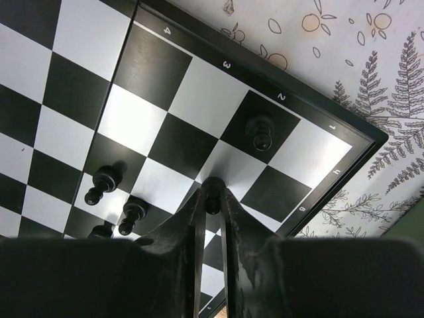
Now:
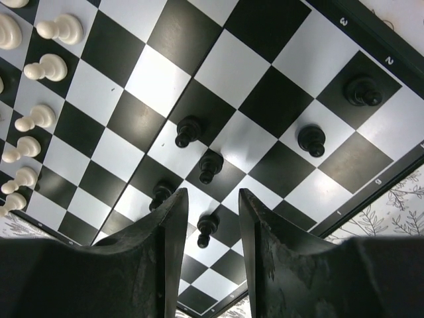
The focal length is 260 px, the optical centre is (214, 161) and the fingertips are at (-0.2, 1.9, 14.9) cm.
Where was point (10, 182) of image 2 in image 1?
out of view
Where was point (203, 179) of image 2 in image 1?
[122, 231]
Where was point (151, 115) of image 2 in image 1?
[67, 170]
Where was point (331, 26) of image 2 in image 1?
[215, 70]
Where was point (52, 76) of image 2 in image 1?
out of view
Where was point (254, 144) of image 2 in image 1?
[172, 187]
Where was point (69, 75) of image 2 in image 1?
out of view
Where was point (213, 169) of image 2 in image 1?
[135, 218]
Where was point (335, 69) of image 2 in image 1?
[231, 110]
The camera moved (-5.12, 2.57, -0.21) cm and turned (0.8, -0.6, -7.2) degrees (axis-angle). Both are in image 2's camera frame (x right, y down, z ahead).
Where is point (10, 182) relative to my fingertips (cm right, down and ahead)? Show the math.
Match in image 1: out of view, so can't triangulate
Depth ≈ 19.1 cm
Right of the camera ≈ -15.2 cm
Down from the camera ≈ 1.5 cm
From the fingertips = (right, down, depth) - fingertips = (-15.2, 1.5, 19.1) - (-0.2, 1.9, 14.9) = (-15.0, -0.4, 4.2) cm
Would the fingertips close on that exact spot? no
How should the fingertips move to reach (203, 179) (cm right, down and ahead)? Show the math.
Match in image 1: (122, 231)
Lens distortion: small
Without the rotation = (122, 231) rotated by (-0.8, 0.6, 7.2) degrees = (116, 223)
Disparity in x = 116 - 203 = -87 px
Pixels from centre = 116 - 214 = -98 px
Depth = (focal length * move right - pixels from centre * move ahead) / disparity = (260 * (-5.12) - (-98) * (-0.21)) / (-87) = (-1331.2 - 20.58) / (-87) = -1351.78 / (-87) = 15.5 cm
Right of the camera = (x - centre x) * depth / focal length = (203 - 214) * 15.5 / 260 = -0.7 cm
Down from the camera = (y - centre y) * depth / focal length = (179 - 161) * 15.5 / 260 = 1.1 cm
From the fingertips = (right, down, depth) - fingertips = (-0.7, 1.1, 15.5) - (-0.2, 1.9, 14.9) = (-0.5, -0.8, 0.6) cm
Would the fingertips close on that exact spot? maybe
